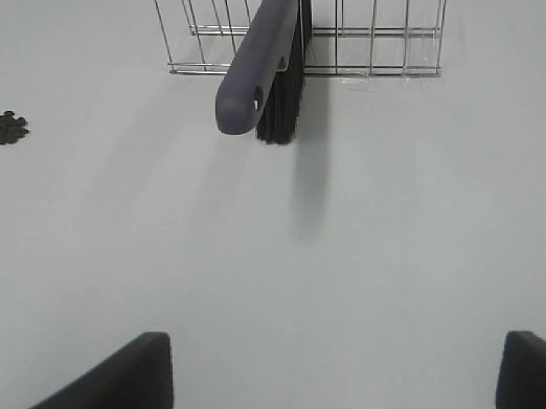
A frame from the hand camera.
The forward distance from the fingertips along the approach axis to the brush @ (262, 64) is 28.8 cm.
